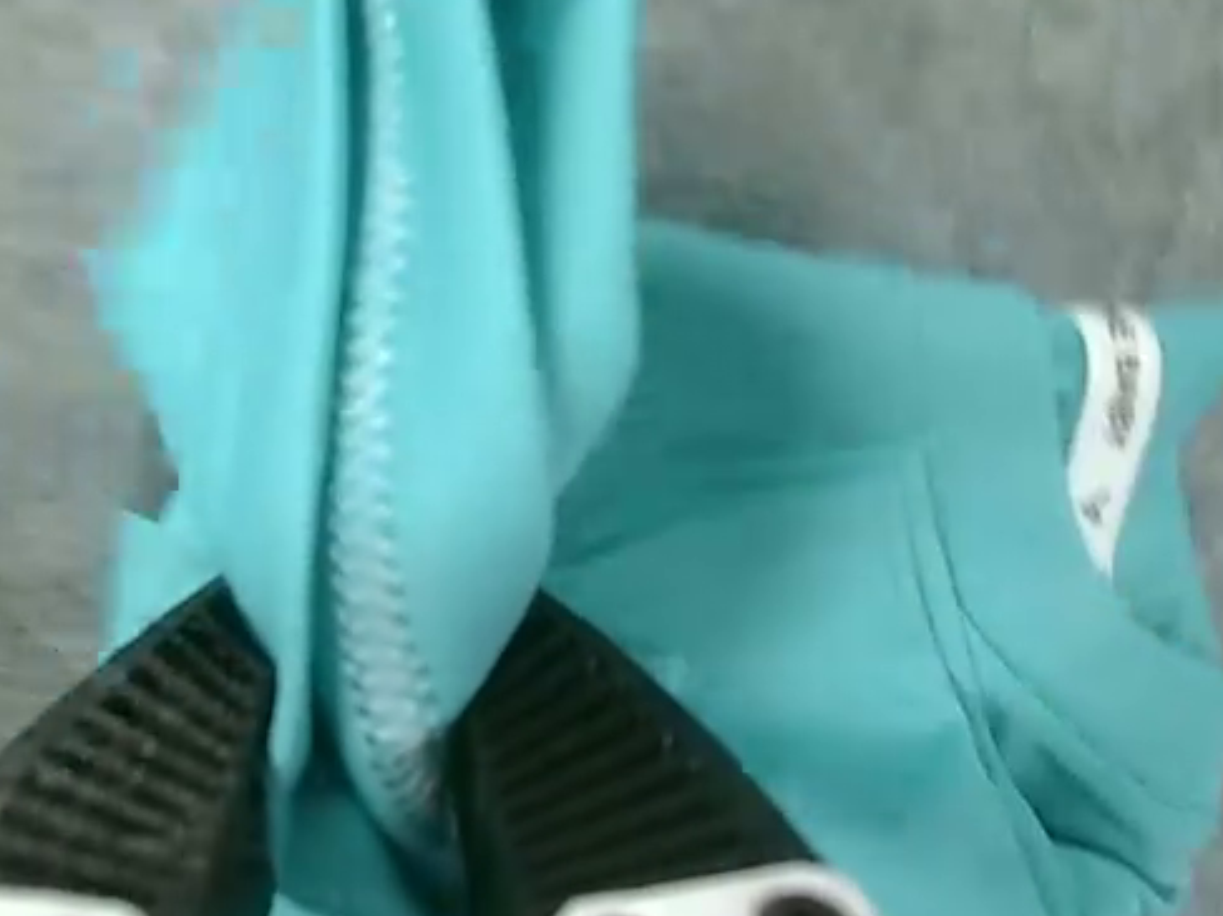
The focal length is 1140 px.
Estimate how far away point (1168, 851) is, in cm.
16.9
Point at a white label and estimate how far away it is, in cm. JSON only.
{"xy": [1111, 411], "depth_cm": 16.7}
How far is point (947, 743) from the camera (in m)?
0.172
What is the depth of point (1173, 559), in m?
0.171
